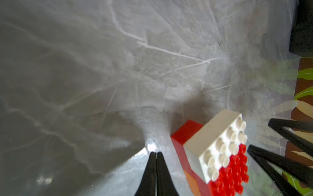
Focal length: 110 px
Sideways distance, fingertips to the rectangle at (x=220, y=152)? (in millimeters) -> 57 mm to the right
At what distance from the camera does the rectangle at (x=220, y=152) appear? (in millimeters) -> approximately 98 mm
